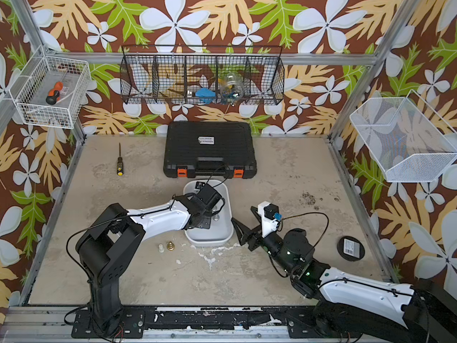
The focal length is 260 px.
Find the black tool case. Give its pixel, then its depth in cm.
(197, 148), 110.3 cm
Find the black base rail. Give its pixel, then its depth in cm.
(299, 322), 72.6 cm
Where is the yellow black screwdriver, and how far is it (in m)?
(120, 162), 1.112 m
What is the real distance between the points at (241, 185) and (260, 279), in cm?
35.3
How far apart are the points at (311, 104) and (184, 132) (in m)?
0.564
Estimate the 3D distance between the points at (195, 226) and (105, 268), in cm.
28.7
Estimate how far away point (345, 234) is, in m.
0.936
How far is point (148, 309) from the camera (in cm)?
78.4
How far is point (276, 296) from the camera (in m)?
0.809
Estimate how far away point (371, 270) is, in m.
0.859
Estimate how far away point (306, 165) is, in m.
1.131
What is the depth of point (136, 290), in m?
0.820
